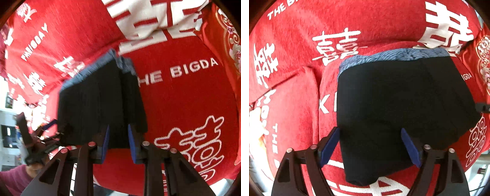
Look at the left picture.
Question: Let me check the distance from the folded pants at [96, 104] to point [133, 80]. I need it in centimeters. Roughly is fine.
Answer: roughly 8cm

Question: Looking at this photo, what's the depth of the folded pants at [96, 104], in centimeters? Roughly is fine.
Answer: roughly 18cm

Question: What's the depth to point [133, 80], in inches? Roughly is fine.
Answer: roughly 7in

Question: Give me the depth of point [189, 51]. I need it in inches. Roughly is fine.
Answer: roughly 6in

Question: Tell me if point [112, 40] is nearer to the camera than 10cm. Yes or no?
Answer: no

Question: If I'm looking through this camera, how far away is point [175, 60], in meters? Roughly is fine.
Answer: roughly 0.17m

